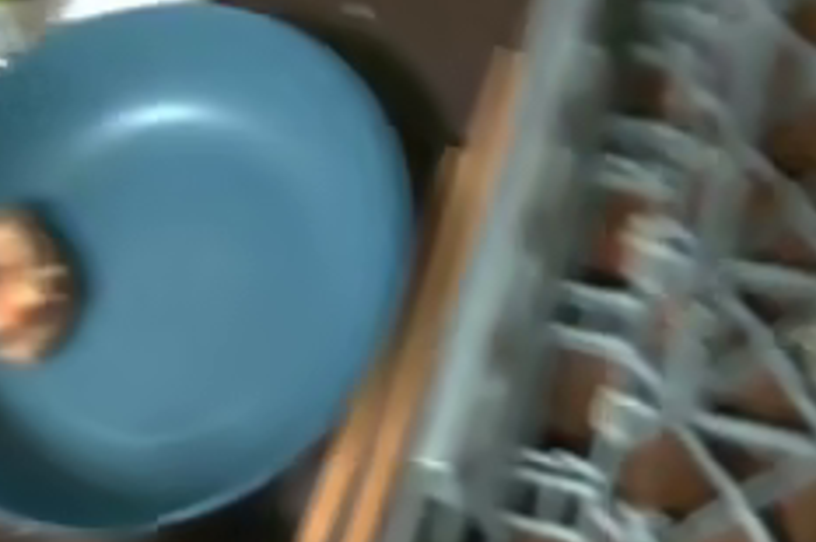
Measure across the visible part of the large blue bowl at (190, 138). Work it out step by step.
True size ≈ 19.6 cm
Edges: (99, 530), (186, 5)
Size in the image = √((186 − 99)² + (530 − 5)²) = 532 px
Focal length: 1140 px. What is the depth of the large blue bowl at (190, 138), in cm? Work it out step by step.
Distance = focal length × true size / size in the image = 1140 × 19.6 / 532 = 42.0 cm
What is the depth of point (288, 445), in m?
0.38
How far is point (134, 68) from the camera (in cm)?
44.8
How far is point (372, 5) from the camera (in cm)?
47.1
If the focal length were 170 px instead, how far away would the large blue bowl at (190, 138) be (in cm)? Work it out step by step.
Distance = focal length × true size / size in the image = 170 × 19.6 / 532 = 6.3 cm
